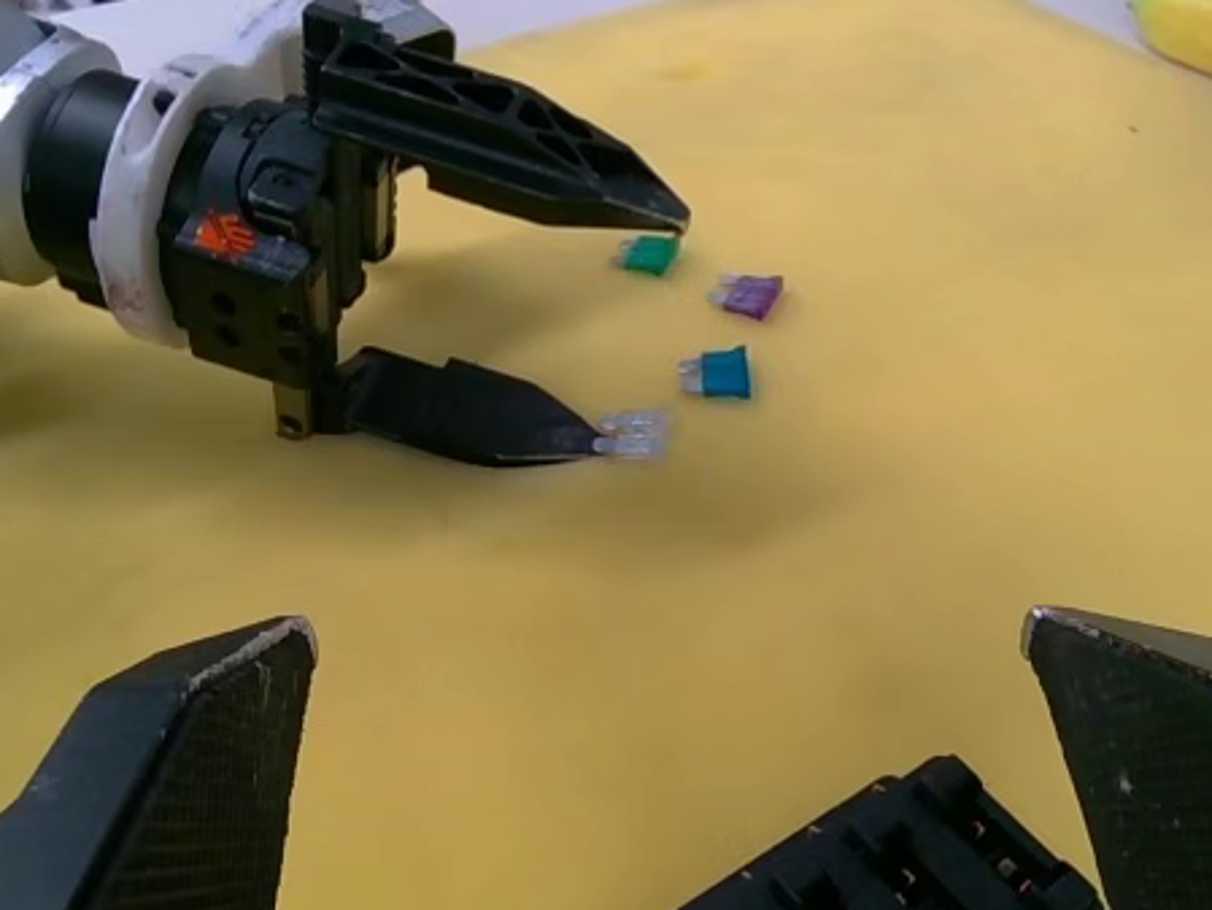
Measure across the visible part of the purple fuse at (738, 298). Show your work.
Actual span ≈ 2.0 cm
Opposite edges: (711, 298), (778, 298)
Span in the image = 778 - 711 = 67 px
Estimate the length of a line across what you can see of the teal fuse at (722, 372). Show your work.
Actual span ≈ 1.9 cm
Opposite edges: (681, 372), (749, 372)
Span in the image = 749 - 681 = 68 px
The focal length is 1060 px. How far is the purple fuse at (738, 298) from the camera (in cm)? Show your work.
Distance = focal length * actual span / span in the image = 1060 * 2.0 / 67 = 31.6 cm
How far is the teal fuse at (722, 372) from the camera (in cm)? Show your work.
Distance = focal length * actual span / span in the image = 1060 * 1.9 / 68 = 29.6 cm
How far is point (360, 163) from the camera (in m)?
0.24
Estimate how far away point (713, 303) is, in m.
0.32
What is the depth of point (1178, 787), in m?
0.08
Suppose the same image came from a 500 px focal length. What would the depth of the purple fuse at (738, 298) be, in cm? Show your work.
Distance = focal length * actual span / span in the image = 500 * 2.0 / 67 = 14.9 cm
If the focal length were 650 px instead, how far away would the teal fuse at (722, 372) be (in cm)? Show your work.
Distance = focal length * actual span / span in the image = 650 * 1.9 / 68 = 18.2 cm
